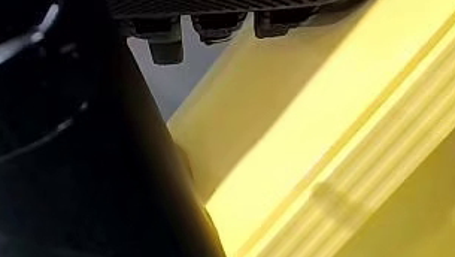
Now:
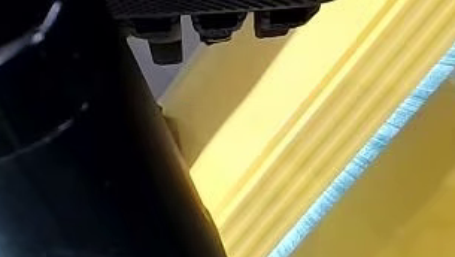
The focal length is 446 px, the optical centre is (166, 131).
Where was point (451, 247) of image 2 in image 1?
out of view
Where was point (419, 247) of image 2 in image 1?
out of view
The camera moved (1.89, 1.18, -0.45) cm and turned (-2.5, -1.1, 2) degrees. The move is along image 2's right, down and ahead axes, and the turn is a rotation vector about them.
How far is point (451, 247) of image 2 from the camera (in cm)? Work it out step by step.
In image 1: out of view, so can't triangulate
Estimated depth ~ 56.1 cm
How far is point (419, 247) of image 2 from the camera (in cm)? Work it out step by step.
In image 1: out of view, so can't triangulate
Estimated depth ~ 59.5 cm
